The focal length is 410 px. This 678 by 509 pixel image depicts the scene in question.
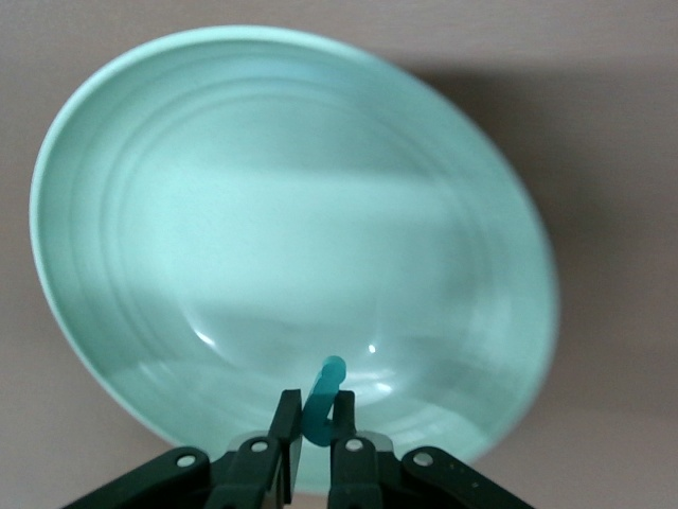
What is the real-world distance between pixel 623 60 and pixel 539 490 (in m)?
0.198

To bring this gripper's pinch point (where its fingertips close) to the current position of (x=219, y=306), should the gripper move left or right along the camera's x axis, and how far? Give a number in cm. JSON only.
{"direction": "left", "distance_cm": 4.4}

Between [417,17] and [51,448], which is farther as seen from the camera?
[51,448]

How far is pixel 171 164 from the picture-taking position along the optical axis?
15.2 cm

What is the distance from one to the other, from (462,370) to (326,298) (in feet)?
0.211

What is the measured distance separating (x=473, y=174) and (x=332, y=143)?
48 millimetres

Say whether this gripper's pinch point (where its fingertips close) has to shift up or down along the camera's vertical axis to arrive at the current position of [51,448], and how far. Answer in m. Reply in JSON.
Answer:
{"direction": "down", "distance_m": 0.064}

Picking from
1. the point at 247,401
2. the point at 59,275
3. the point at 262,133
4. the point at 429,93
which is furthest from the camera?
the point at 247,401

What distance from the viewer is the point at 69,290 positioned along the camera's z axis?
0.565 ft

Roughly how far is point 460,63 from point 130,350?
18.3 centimetres

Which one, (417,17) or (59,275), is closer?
(417,17)

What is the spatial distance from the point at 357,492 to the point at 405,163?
9.9 centimetres

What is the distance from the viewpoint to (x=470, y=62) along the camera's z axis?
0.127m

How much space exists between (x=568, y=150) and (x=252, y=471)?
5.32 inches

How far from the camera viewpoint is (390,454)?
12.1 centimetres

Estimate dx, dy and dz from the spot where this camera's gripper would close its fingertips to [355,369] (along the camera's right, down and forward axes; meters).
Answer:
(0.016, -0.013, 0.021)

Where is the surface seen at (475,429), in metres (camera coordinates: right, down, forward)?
(0.054, 0.069, 0.166)

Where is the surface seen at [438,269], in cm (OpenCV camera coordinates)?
(3.6, 0.4, 15.6)

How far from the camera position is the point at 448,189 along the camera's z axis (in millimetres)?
140

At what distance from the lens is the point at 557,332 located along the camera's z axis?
0.165 metres

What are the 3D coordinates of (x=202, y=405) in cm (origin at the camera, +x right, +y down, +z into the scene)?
(-6.9, 7.2, 20.2)

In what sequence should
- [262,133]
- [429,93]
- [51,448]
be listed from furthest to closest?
[51,448] > [262,133] > [429,93]

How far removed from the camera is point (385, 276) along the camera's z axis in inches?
6.37

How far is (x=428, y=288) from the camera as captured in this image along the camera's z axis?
0.527ft

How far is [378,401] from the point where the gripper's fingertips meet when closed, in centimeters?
3.7

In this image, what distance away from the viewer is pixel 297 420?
0.473 ft

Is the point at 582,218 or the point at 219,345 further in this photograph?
the point at 219,345
